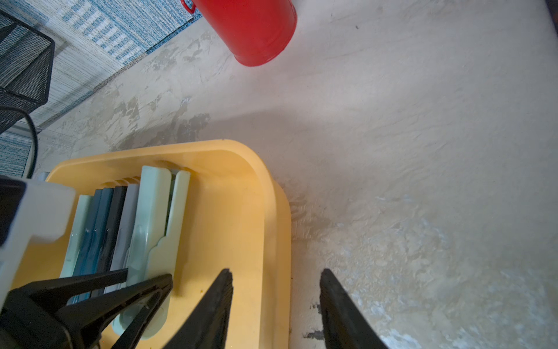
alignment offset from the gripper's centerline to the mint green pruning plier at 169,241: left by 109 mm; down by 58 mm
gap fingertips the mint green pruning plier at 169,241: 150 mm
